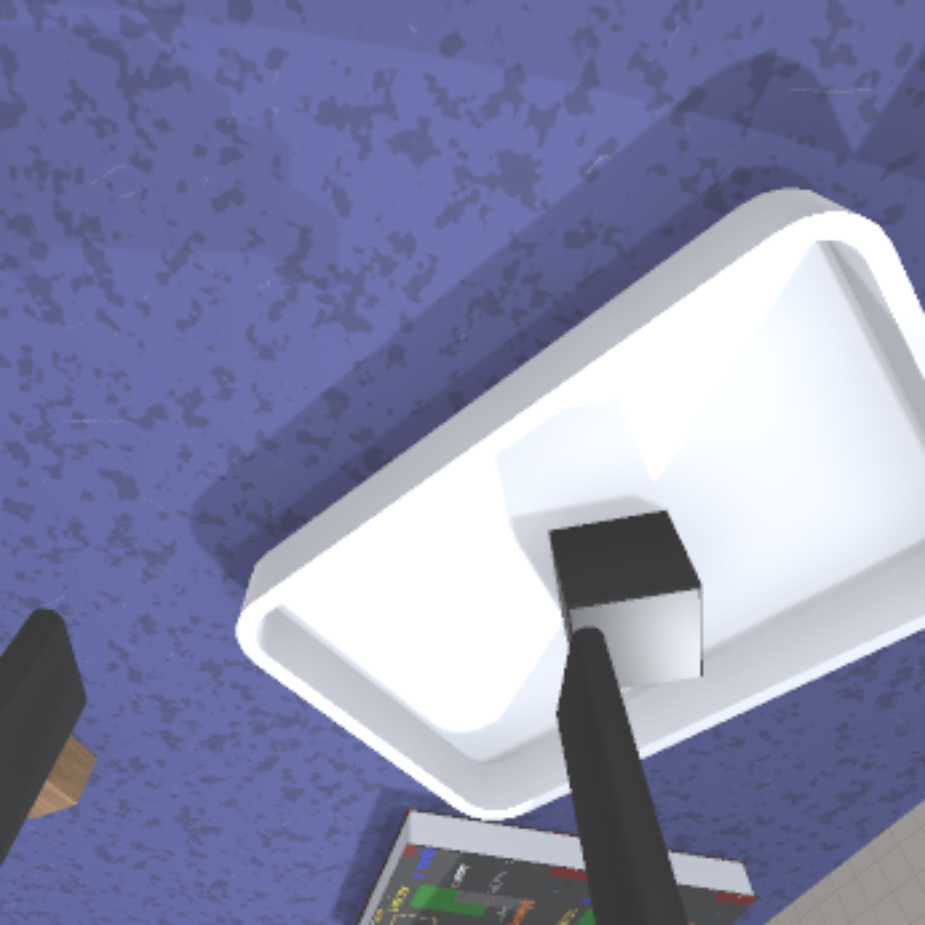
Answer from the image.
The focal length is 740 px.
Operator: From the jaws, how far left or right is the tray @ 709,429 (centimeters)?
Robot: right: 12.2
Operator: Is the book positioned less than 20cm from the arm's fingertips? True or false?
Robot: false
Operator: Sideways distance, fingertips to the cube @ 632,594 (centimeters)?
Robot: right: 9.0
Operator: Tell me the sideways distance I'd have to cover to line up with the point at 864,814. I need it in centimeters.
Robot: right: 26.6
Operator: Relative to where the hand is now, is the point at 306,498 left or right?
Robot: left
